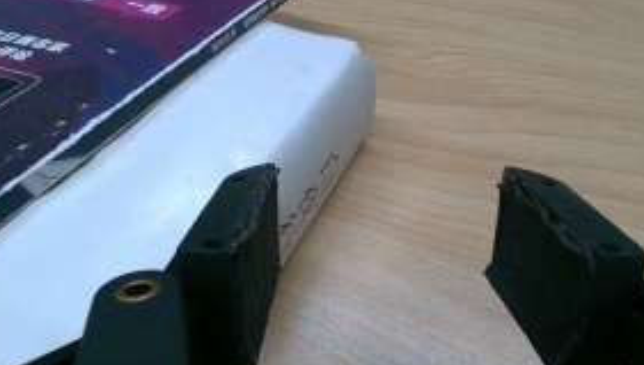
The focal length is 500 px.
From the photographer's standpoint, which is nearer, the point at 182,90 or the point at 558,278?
the point at 558,278

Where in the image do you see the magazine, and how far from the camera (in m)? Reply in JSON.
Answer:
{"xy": [35, 26], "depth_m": 0.153}

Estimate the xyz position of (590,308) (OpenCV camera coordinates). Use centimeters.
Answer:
(3.9, 1.8, 7.0)

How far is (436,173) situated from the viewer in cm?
17.2

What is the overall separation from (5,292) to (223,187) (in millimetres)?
48

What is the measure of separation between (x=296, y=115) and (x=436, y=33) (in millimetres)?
132

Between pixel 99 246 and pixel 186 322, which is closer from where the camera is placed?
pixel 186 322

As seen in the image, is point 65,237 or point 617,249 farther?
point 65,237

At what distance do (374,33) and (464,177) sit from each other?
3.98 inches

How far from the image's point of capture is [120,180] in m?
0.119

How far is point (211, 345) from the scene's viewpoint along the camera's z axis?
7.5 centimetres

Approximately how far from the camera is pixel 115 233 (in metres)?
0.108

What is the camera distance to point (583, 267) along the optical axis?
0.070 meters

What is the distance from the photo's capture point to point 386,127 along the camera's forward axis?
7.48 inches

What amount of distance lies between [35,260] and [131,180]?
2.6 cm

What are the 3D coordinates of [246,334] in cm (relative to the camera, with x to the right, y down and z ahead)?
(-1.1, 2.3, 7.6)

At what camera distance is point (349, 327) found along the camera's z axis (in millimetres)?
133

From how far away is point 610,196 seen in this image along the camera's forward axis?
162 millimetres
